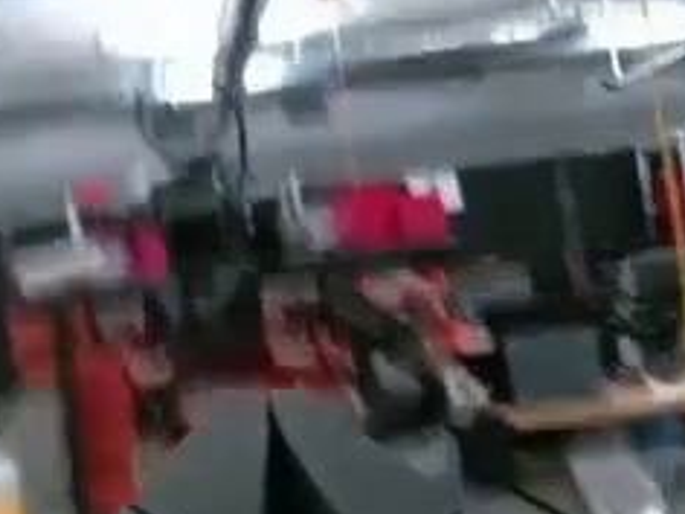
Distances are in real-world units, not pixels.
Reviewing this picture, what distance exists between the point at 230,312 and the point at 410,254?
1821 millimetres

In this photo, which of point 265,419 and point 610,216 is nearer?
point 265,419

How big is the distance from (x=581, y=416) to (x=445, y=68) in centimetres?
332.5

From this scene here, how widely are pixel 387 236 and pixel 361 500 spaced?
2.41 meters

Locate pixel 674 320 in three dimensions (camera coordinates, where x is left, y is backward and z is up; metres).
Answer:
(-0.944, -2.936, -0.188)

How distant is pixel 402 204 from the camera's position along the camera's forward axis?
2.52m

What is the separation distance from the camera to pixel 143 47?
4.66 meters

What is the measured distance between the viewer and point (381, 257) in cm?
247.9

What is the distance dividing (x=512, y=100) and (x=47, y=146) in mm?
2555

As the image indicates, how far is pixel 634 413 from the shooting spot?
2.35 m

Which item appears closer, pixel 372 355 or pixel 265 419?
pixel 265 419

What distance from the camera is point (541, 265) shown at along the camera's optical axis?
5.26 meters

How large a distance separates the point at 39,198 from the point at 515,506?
277.8 cm

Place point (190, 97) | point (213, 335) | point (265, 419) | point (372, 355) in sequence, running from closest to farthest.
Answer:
point (265, 419) → point (213, 335) → point (372, 355) → point (190, 97)

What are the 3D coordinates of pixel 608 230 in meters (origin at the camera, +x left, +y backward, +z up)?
(-1.379, -5.331, 0.137)

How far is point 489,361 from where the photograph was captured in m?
2.54

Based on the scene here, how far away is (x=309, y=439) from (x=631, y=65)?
5.73 metres

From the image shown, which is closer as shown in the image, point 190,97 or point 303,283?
point 303,283

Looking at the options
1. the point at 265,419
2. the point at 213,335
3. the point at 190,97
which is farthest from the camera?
the point at 190,97

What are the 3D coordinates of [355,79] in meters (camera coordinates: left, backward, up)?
(-0.049, -5.298, 0.980)

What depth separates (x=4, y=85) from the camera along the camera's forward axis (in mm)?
4719

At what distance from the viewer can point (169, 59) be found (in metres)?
4.81

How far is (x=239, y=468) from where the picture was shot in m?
0.08
